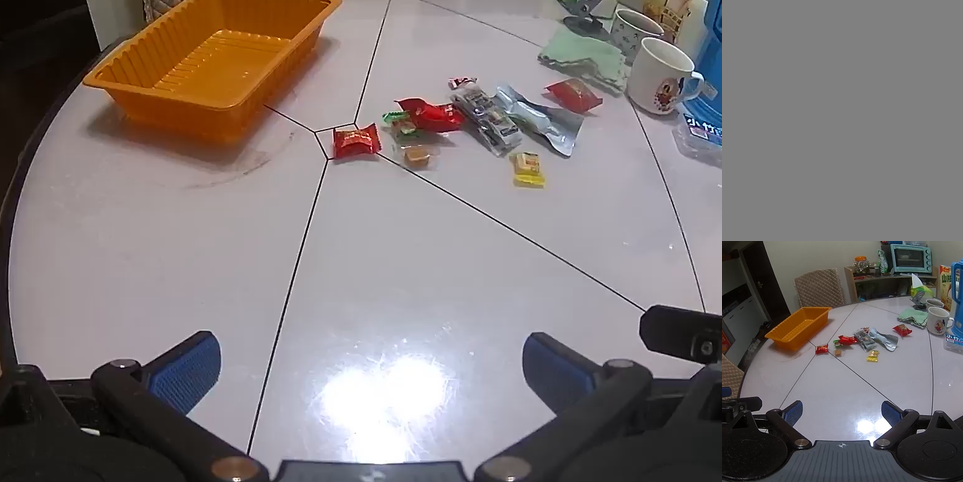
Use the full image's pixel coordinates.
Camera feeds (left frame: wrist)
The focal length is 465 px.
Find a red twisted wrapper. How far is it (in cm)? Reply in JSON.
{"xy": [429, 113], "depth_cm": 45.2}
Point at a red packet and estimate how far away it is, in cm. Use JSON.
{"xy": [354, 141], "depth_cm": 44.3}
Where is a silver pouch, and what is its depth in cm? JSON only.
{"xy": [542, 119], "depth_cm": 47.9}
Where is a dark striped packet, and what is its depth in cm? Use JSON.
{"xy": [487, 116], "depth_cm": 46.6}
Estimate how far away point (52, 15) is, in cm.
224.9
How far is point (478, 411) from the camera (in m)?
0.298
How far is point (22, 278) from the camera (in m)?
0.340
